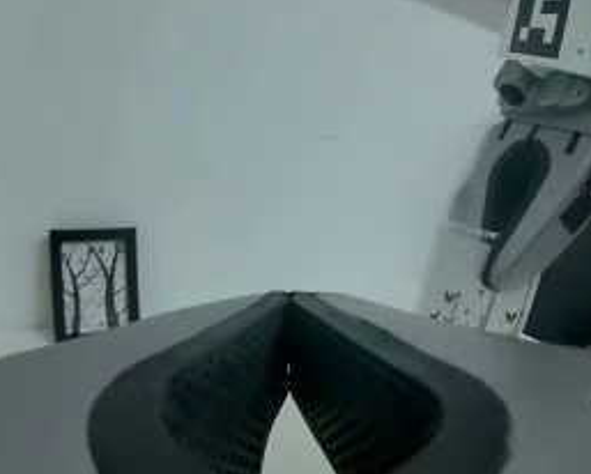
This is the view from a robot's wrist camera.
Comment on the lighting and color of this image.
Dim, with a cool greenish tint
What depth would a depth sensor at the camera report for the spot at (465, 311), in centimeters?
20.4
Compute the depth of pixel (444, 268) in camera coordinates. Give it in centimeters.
20.1
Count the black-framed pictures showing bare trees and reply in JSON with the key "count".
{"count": 1}
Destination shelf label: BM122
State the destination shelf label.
BM122
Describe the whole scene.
A dark gripper with its two fingertips meeting fills the bottom of the view, in front of a plain pale surface. On the left is a small black-framed picture of bare trees. On the right is a grey device with a dark, rounded inset, near a black-and-white square marker and a pale panel with small butterfly shapes.
